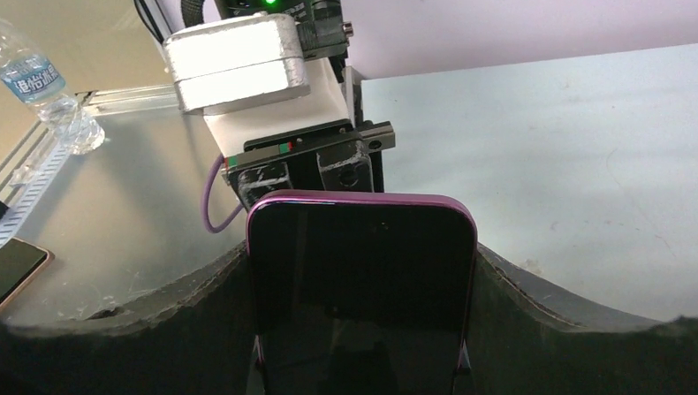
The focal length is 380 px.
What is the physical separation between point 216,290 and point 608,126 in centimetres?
58.9

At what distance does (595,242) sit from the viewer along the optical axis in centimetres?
40.1

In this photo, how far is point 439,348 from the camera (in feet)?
0.414

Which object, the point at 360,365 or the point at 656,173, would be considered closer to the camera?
the point at 360,365

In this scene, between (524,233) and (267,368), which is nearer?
(267,368)

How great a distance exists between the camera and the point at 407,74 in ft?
2.329

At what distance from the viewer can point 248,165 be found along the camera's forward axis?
0.571 ft

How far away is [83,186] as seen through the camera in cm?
56.9

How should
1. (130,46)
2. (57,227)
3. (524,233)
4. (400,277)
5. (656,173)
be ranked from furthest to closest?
(130,46) → (57,227) → (656,173) → (524,233) → (400,277)

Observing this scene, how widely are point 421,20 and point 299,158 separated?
0.560 metres

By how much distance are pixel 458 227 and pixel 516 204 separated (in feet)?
1.233

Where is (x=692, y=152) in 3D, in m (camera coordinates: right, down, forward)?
(0.439, -0.058, 0.466)

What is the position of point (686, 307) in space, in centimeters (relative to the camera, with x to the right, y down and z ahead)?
(31.8, 10.4, 34.3)

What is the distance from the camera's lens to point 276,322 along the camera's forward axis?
0.128 meters

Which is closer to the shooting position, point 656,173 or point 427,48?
point 656,173

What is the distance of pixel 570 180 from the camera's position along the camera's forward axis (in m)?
0.462

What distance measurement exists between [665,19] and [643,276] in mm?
535

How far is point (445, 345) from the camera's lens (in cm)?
12.6

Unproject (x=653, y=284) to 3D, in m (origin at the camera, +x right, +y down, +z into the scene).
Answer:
(0.301, 0.087, 0.363)

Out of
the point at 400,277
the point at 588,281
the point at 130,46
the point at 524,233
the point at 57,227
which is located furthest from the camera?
the point at 130,46

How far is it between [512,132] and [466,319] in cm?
47.2

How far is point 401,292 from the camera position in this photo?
120mm

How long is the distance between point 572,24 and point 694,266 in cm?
46.1
